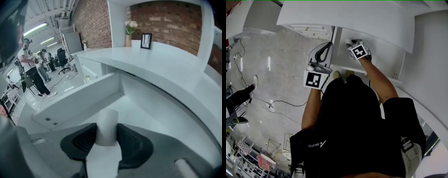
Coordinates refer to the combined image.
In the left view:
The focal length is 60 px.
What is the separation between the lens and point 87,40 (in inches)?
59.79

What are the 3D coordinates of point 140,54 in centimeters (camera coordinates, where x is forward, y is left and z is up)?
(18.3, -10.1, 11.8)

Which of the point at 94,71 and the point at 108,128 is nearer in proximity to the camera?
the point at 108,128

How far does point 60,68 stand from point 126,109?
442.0 centimetres

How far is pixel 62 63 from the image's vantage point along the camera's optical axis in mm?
2014

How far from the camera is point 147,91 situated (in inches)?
5.42

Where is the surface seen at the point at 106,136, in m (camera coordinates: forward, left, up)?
(0.086, 0.007, -0.081)

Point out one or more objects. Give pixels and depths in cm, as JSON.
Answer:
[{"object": "small white cylinder", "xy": [107, 123], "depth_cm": 9.6}]

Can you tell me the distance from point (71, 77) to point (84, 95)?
228.3 centimetres

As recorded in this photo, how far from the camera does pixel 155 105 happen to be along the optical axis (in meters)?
0.129

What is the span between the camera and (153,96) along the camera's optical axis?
12.9cm

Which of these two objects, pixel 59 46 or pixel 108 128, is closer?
pixel 108 128

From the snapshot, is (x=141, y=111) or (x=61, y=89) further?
(x=61, y=89)

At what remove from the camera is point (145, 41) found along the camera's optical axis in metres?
0.462

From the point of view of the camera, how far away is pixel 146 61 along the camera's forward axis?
11.8 centimetres

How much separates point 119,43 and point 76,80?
66.15 inches

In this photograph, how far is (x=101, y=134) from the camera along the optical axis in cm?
8.8

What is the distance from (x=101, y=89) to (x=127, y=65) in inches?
4.05
